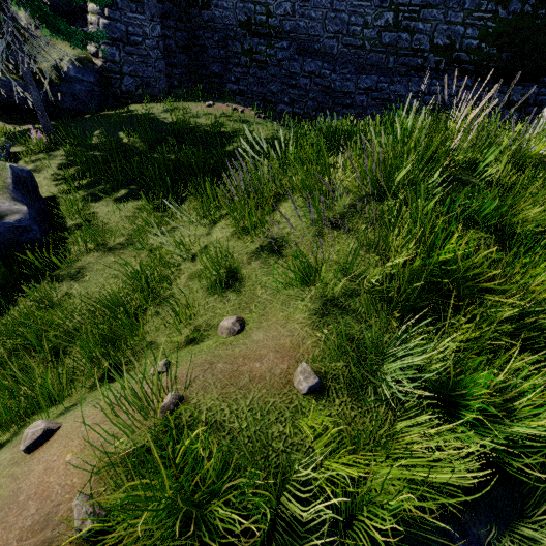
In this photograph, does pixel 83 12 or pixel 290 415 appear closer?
pixel 290 415

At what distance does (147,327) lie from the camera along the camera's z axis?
5.01m

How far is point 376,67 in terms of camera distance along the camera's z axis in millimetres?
15878

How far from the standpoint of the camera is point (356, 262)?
3961 mm

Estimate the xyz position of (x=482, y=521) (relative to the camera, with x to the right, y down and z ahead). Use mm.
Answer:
(1926, 2291, 2870)

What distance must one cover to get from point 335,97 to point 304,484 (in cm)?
1784

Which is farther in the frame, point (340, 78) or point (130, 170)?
point (340, 78)

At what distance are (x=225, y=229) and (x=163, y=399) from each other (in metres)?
3.62

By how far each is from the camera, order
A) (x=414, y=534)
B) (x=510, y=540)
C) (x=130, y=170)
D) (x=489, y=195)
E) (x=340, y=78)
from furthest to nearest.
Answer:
(x=340, y=78), (x=130, y=170), (x=489, y=195), (x=510, y=540), (x=414, y=534)

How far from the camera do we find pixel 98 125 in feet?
45.8

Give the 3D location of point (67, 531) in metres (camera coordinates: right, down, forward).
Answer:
(-1.38, 1.75, 2.20)

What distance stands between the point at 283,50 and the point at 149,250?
15587 mm

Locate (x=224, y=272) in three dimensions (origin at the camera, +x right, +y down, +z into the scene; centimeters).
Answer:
(-71, 1, 497)

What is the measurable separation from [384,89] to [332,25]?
12.7 feet

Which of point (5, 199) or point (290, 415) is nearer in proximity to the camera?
point (290, 415)

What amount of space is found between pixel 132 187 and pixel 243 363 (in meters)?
7.77

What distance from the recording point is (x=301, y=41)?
17.0m

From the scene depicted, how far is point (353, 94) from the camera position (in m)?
16.3

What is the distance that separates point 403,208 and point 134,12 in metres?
18.1

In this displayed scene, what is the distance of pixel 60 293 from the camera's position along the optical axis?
6.44 m

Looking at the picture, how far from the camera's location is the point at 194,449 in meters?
2.29

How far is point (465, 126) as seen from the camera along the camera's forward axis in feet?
16.8

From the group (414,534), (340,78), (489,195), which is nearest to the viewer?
(414,534)
